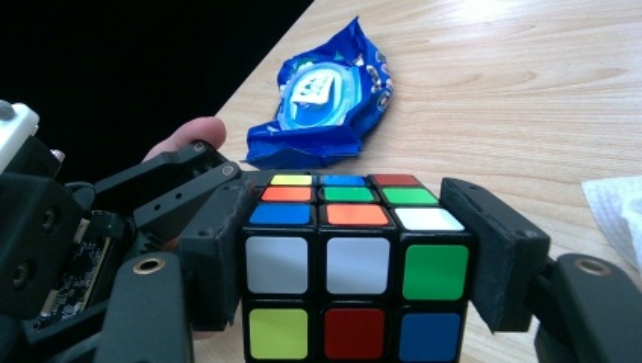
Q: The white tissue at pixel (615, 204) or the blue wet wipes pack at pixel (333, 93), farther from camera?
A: the blue wet wipes pack
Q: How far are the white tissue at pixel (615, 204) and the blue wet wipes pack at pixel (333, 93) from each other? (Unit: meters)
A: 0.235 meters
